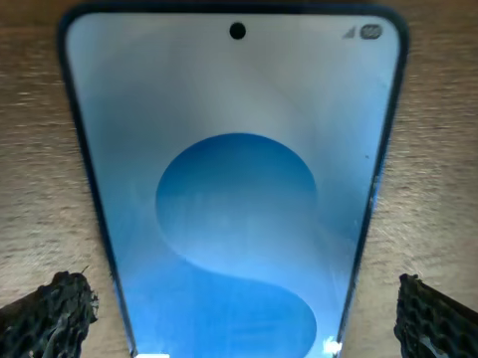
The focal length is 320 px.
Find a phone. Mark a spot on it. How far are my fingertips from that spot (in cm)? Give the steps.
Where the fingertips would meet: pixel (247, 293), depth ≈ 9.5 cm
Phone: pixel (233, 97), depth ≈ 7.8 cm
Forward = object depth - fingertip depth = 7.8 - 9.5 = -1.7 cm
Right of the fingertips ≈ -0.3 cm
Down from the fingertips ≈ -5.3 cm
Total distance = √(forward² + right² + down²) = √((-1.7)² + (-0.3)² + (-5.3)²) = 5.6 cm
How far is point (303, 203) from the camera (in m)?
0.09
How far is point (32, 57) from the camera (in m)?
0.08
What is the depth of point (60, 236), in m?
0.10
